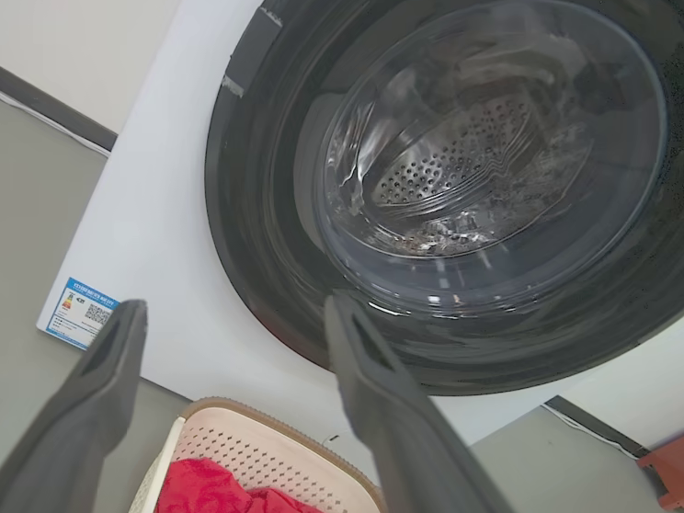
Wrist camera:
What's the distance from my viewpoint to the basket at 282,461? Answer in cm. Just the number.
59.7
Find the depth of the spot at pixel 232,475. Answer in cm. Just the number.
56.8
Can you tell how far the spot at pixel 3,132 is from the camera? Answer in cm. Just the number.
79.9
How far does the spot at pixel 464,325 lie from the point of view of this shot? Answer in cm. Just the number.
59.0
